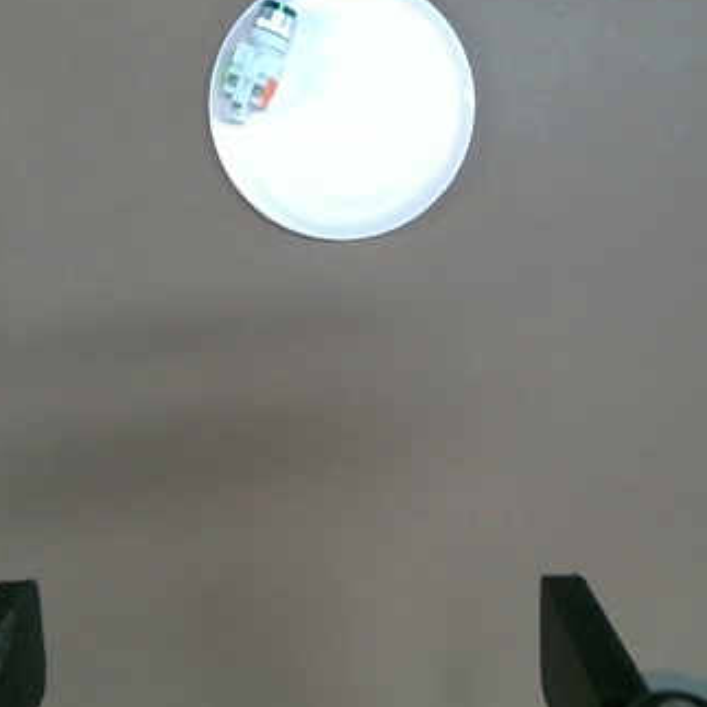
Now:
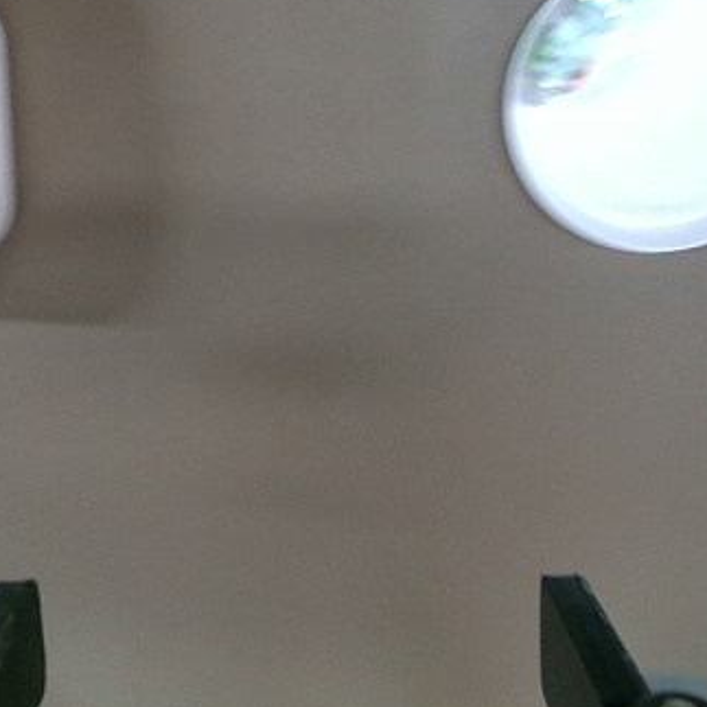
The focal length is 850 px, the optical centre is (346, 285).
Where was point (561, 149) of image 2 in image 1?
[267, 160]
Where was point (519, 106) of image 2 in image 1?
[222, 127]
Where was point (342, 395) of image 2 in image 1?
[114, 417]
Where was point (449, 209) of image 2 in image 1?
[180, 228]
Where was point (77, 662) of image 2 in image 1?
out of view
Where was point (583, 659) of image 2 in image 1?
on the gripper
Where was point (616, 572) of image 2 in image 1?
[393, 538]
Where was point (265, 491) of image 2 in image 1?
[58, 524]
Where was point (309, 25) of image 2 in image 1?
[25, 80]
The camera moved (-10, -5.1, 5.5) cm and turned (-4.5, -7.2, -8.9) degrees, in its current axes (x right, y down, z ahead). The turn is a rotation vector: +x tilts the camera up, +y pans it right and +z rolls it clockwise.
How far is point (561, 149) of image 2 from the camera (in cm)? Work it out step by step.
Same point in image 1: (267, 160)
Lens distortion: small
With the camera's turn undone = (267, 160) rotated by (4.5, 7.2, 8.9) degrees = (399, 89)
Parallax in x = 399 - 561 = -162 px
Pixels from centre = 399 - 346 = 53 px
Depth = (focal length * move right - pixels from centre * move ahead) / parallax = (850 * (-10) - 53 * 5.5) / (-162) = (-8500 - 291.5) / (-162) = -8791.5 / (-162) = 54.3 cm
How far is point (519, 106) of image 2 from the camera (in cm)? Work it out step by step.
Same point in image 1: (222, 127)
Lens distortion: small
With the camera's turn undone = (222, 127) rotated by (4.5, 7.2, 8.9) degrees = (359, 49)
Parallax in x = 359 - 519 = -160 px
Pixels from centre = 359 - 346 = 13 px
Depth = (focal length * move right - pixels from centre * move ahead) / parallax = (850 * (-10) - 13 * 5.5) / (-160) = (-8500 - 71.5) / (-160) = -8571.5 / (-160) = 53.6 cm
